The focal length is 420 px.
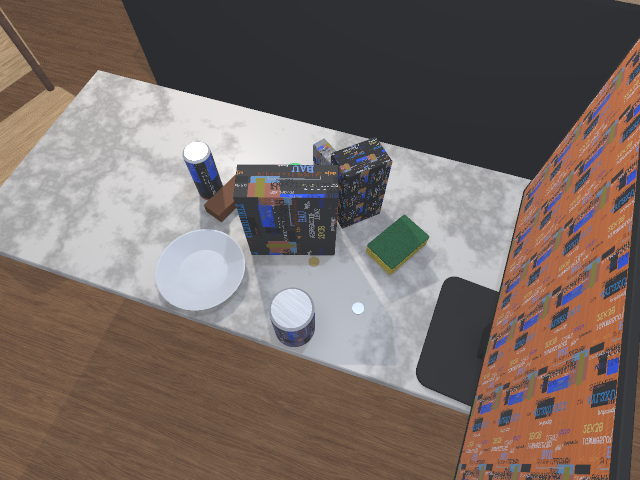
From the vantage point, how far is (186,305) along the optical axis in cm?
77.4

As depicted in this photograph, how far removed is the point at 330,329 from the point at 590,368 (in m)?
0.476

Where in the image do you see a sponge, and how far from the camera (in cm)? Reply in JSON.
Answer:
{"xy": [397, 244], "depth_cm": 82.0}

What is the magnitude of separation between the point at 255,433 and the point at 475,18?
55.63 inches

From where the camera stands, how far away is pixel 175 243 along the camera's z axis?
0.833 meters

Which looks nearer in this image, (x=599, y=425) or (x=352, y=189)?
(x=599, y=425)

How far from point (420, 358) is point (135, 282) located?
1.815 feet

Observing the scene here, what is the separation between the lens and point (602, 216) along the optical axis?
1.416 feet

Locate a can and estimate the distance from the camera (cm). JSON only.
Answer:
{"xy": [202, 169], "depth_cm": 80.8}

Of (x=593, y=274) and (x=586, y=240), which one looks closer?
(x=593, y=274)

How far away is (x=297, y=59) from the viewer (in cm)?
109.8

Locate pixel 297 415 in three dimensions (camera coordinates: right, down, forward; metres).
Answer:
(-0.081, 0.634, 1.524)

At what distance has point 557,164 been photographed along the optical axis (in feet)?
2.147

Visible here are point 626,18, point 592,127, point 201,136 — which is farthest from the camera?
point 201,136

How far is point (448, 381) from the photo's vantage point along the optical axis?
28.41 inches

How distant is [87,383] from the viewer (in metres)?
1.575

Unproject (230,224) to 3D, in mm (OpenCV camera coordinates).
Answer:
(-186, -32, 878)

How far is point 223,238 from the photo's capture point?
2.757 feet

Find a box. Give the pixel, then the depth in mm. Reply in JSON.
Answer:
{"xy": [288, 208], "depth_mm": 690}

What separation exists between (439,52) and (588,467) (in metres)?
0.878
